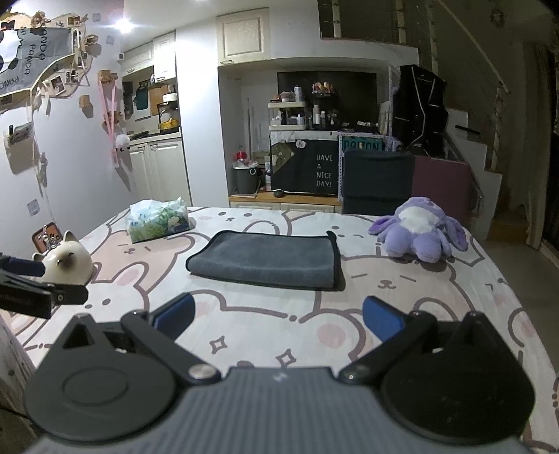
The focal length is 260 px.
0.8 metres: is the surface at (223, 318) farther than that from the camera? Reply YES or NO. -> NO.
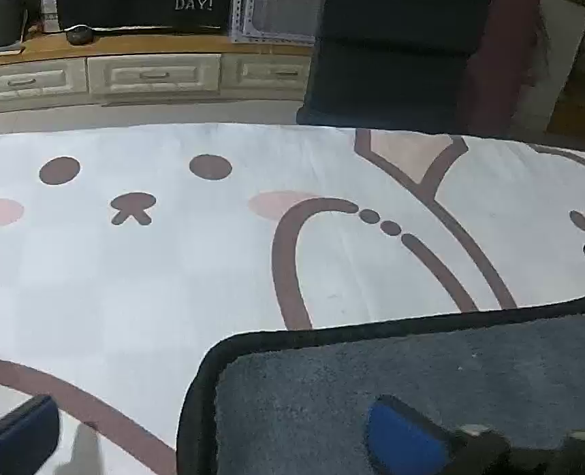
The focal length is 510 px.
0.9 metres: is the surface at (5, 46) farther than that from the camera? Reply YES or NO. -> YES.
